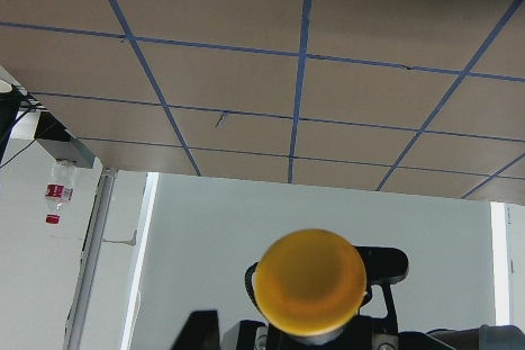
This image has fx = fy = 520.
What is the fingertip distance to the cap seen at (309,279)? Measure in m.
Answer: 0.032
